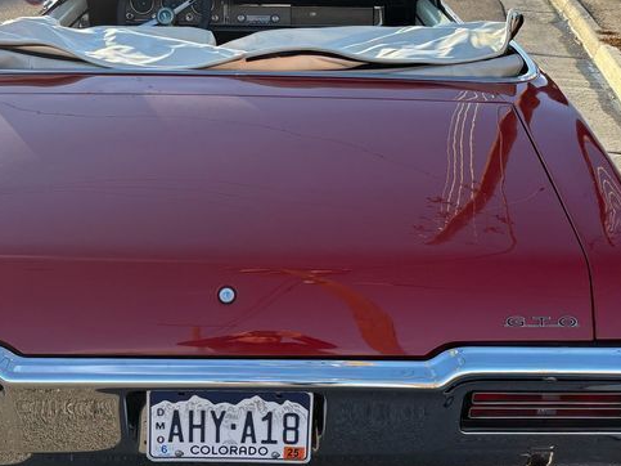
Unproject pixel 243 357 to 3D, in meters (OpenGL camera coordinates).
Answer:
(-0.13, -0.25, -2.07)

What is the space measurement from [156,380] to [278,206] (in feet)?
1.51

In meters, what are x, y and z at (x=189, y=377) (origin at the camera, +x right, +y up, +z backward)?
(-0.24, -0.28, -2.04)

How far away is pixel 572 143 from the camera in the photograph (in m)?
2.60

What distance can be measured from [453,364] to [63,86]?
140 cm

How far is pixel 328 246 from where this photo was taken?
2129 mm

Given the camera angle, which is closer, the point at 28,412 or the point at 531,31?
the point at 28,412

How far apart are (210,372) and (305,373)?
0.19m

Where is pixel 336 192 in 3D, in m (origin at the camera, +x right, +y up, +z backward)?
(0.06, 0.09, -2.28)

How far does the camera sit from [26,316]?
6.79 ft

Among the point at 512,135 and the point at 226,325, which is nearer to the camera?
the point at 226,325

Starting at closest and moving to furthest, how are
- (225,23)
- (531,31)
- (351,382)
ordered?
(351,382)
(225,23)
(531,31)

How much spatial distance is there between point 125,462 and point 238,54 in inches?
51.2

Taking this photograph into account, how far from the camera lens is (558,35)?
379 inches

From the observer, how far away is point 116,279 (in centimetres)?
208

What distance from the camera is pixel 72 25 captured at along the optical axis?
13.4 ft

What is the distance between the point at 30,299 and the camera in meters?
2.08

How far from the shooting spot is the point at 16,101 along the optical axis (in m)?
2.74

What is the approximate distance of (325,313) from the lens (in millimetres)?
2082

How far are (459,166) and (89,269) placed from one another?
0.89 m

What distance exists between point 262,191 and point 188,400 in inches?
19.3

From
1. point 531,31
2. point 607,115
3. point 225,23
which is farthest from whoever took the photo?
point 531,31

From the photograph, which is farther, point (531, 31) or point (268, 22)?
point (531, 31)
